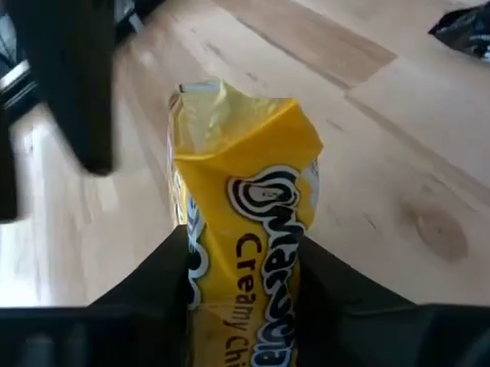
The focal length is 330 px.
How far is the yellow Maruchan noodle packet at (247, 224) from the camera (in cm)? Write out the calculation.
Physical span ≈ 2.6 cm
Edge pixels: (188, 224), (310, 224)
Span in the image = 310 - 188 = 122 px
Depth = focal length * physical span / span in the image = 330 * 2.6 / 122 = 7.0 cm
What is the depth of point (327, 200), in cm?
18.5
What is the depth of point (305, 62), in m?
0.25
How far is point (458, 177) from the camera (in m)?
0.16
